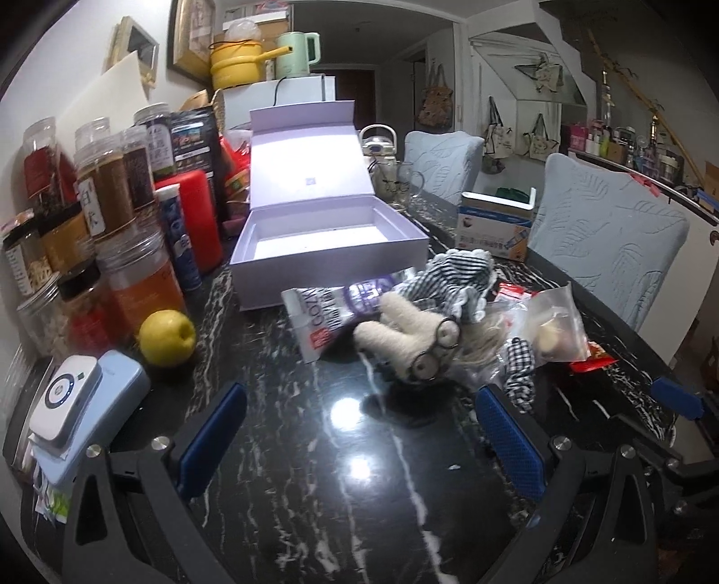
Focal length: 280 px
How far is the spot at x=490, y=497 to the spot at x=467, y=166 in cm? approximately 73.5 cm
How far apart, point to point, are the spot at x=290, y=489 and the spot at x=561, y=330 in cm? approximately 22.7 cm
Work out how far the spot at x=490, y=497 is from the camera's viewpoint. Use cm. approximately 12.4 cm
Where along the depth axis is the spot at x=561, y=330, counting from the camera in cm? approximately 17.6 cm
If you measured straight from the spot at x=237, y=129 to the spot at x=535, y=179 with a ruler, what would you get in cm? approximately 231.5 cm
Which sits further from the lens, the spot at x=171, y=171 or the spot at x=535, y=179? the spot at x=535, y=179
Seen from the camera, which is farther off, the spot at x=467, y=166 or the spot at x=290, y=489? the spot at x=467, y=166
